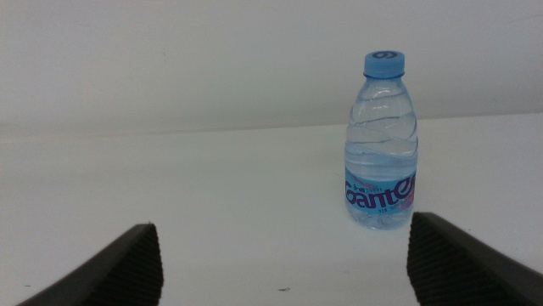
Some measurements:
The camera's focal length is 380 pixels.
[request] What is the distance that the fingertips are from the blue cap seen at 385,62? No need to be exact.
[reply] Around 23 cm.
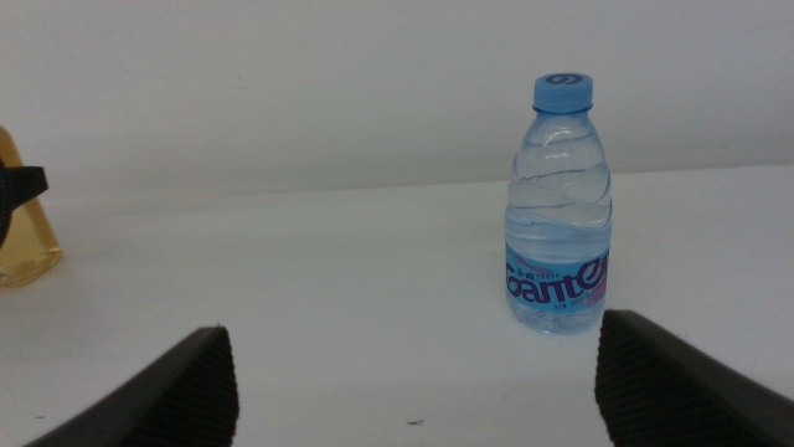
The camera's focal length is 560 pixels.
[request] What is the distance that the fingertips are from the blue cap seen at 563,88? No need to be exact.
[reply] Around 23 cm.
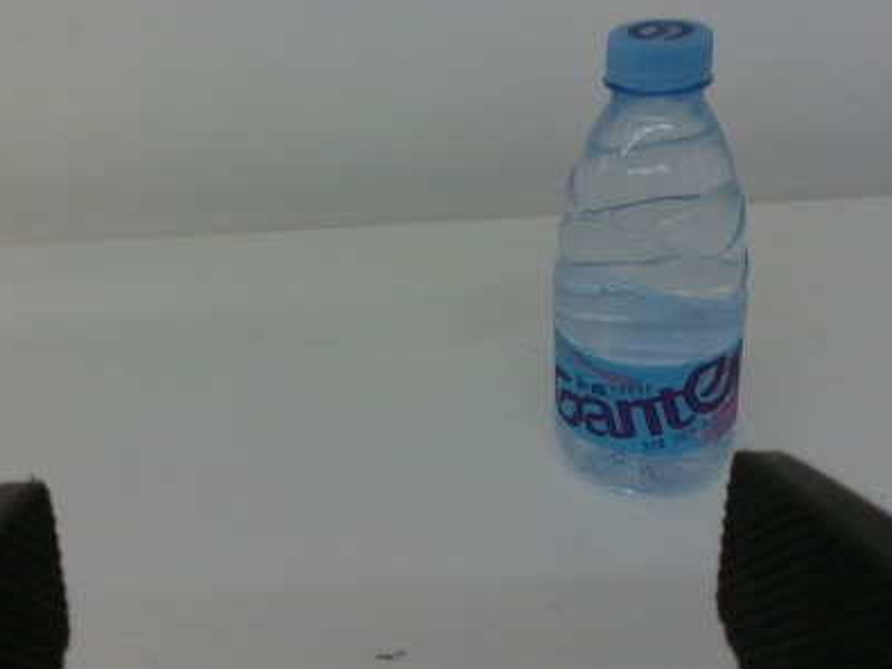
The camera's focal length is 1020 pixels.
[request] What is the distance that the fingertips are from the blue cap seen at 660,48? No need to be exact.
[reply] Around 23 cm.
